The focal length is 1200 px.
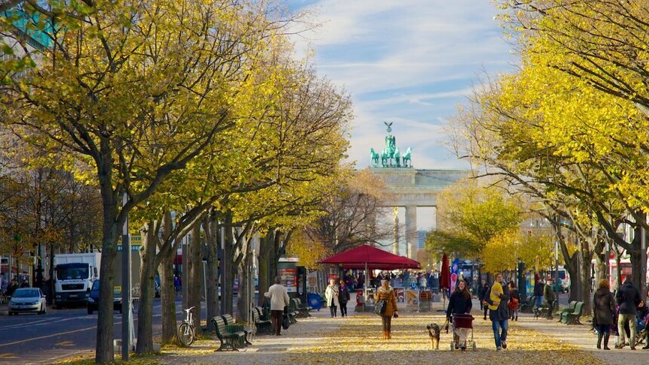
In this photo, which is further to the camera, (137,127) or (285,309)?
(285,309)

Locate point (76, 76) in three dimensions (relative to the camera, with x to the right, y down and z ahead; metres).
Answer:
(-3.92, -1.67, 19.05)

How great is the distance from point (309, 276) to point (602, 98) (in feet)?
150

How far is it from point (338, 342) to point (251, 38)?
9891mm

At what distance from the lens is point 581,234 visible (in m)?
43.2

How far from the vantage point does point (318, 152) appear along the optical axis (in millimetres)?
38624

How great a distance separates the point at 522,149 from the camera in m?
33.5

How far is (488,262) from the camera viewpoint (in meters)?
76.0

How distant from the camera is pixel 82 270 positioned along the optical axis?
68038 mm

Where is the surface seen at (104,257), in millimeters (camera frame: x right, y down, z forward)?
(-4049, 1391, 22233)

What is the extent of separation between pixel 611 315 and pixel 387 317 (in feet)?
23.4

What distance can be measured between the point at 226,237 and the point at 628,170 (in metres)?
14.8

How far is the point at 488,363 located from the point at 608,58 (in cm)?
705

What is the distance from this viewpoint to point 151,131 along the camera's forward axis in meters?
24.4

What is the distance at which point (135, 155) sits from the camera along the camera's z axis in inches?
925

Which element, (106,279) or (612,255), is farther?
(612,255)

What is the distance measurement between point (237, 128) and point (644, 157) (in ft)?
34.2

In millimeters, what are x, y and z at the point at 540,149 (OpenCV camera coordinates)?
(5877, -889, 32743)

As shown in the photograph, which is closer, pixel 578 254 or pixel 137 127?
pixel 137 127

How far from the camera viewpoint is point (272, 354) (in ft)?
90.1

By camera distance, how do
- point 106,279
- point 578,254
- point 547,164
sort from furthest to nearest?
point 578,254
point 547,164
point 106,279

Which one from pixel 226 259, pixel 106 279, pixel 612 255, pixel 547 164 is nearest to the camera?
pixel 106 279

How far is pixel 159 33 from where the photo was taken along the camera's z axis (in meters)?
23.7
